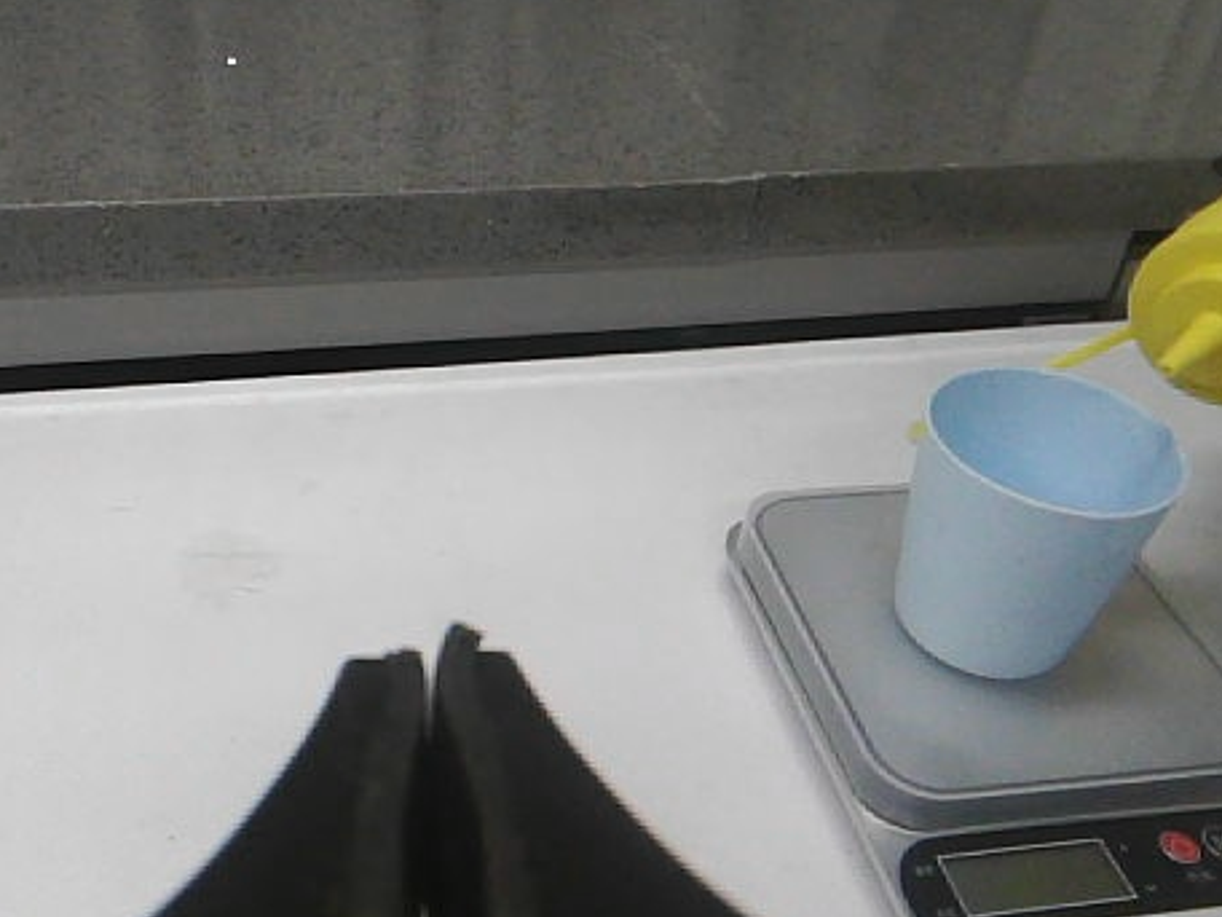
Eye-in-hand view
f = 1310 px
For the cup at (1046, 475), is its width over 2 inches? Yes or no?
Yes
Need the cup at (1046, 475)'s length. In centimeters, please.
10.2
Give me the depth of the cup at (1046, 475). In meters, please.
0.437
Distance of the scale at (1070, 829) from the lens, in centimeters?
40.9
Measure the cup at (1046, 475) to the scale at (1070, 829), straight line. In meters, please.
0.112
